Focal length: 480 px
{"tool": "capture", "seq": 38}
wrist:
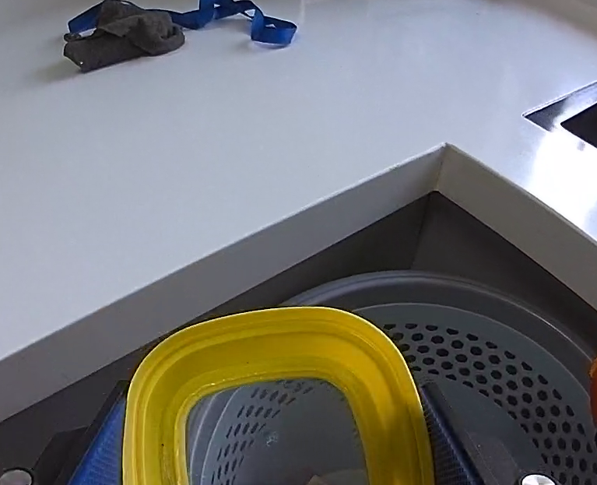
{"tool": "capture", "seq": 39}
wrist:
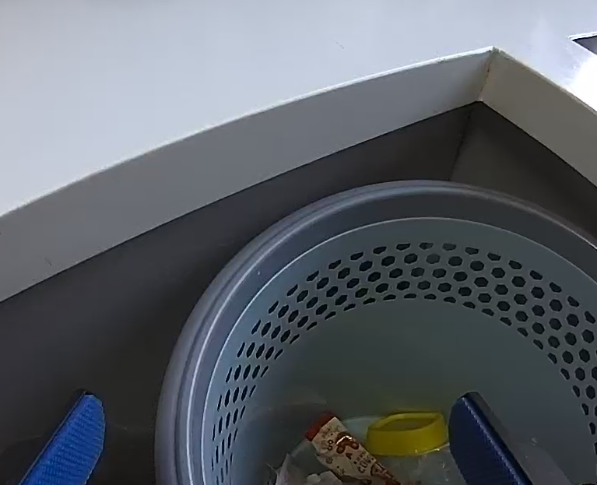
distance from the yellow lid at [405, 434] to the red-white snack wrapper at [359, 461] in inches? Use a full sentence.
Taking depth into account, the yellow lid at [405, 434] and the red-white snack wrapper at [359, 461] are 1.8 inches apart.
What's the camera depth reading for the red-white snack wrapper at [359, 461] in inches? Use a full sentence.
The distance between the camera and the red-white snack wrapper at [359, 461] comes out to 14.5 inches.
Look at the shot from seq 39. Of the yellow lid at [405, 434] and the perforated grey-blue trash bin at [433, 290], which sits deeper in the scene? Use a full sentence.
Between the perforated grey-blue trash bin at [433, 290] and the yellow lid at [405, 434], the one that lies farther from the camera is the yellow lid.
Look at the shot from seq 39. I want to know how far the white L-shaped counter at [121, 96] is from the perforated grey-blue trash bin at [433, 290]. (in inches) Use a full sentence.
Measured point to point, the white L-shaped counter at [121, 96] and the perforated grey-blue trash bin at [433, 290] are 8.7 inches apart.
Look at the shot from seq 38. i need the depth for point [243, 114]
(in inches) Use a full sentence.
The range from the camera to point [243, 114] is 11.7 inches.
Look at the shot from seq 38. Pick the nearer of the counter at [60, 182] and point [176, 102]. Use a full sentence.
Looking at the counter at [60, 182] and point [176, 102], the camera sits closer to the counter at [60, 182].
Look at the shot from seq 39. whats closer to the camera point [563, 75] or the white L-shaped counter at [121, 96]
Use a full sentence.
When point [563, 75] and the white L-shaped counter at [121, 96] are compared by distance to the camera, the closer is the white L-shaped counter at [121, 96].
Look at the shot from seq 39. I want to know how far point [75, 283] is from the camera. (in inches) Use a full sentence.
Point [75, 283] appears at a camera distance of 7.0 inches.
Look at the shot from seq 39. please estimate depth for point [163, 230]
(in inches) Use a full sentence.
Relative to the camera, point [163, 230] sits at a depth of 7.6 inches.
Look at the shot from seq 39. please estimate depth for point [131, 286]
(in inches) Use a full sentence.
The distance between the lens and point [131, 286] is 7.9 inches.
